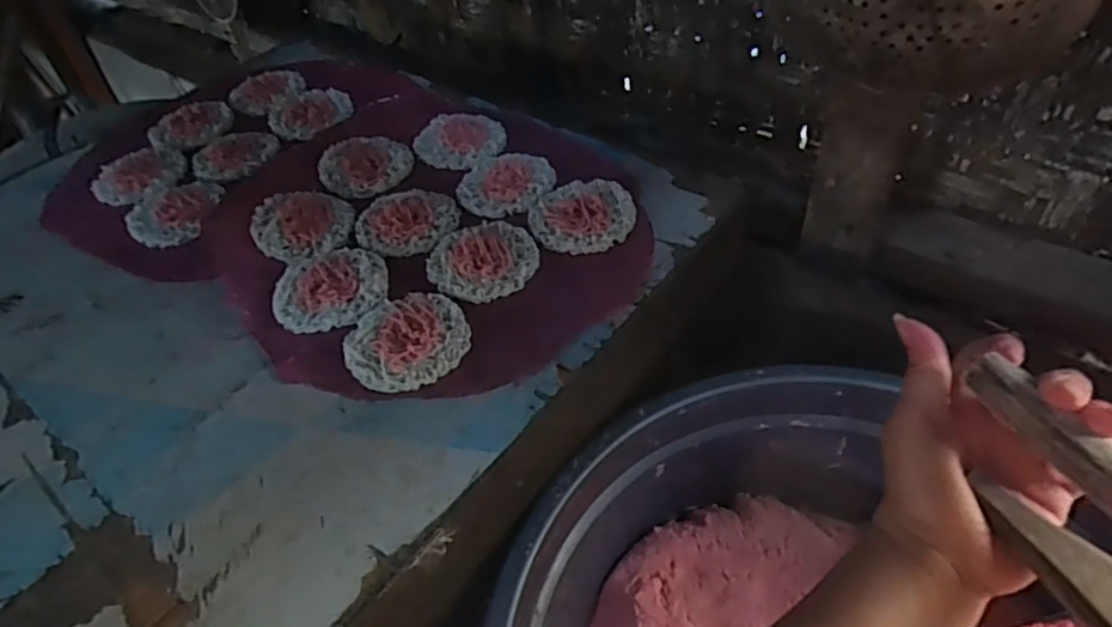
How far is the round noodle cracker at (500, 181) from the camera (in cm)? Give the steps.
Edge pixels: (458, 200), (554, 168)
Actual span ≈ 8.3 cm
Span in the image = √((554 − 458)² + (200 − 168)²) = 101 px
Focal length ≈ 680 px
Distance = focal length × actual span ÷ span in the image = 680 × 8.3 ÷ 101 = 55.9 cm
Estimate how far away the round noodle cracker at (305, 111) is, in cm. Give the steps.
Edge pixels: (271, 130), (350, 97)
Actual span ≈ 8.4 cm
Span in the image = √((350 − 271)² + (130 − 97)²) = 86 px
Distance = focal length × actual span ÷ span in the image = 680 × 8.4 ÷ 86 = 66.4 cm
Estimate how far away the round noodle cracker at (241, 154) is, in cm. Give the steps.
Edge pixels: (192, 169), (279, 141)
Actual span ≈ 8.5 cm
Span in the image = √((279 − 192)² + (169 − 141)²) = 91 px
Distance = focal length × actual span ÷ span in the image = 680 × 8.5 ÷ 91 = 63.5 cm
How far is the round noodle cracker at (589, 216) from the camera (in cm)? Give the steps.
Edge pixels: (527, 215), (637, 215)
Actual span ≈ 8.4 cm
Span in the image = 637 − 527 = 110 px
Distance = focal length × actual span ÷ span in the image = 680 × 8.4 ÷ 110 = 51.9 cm
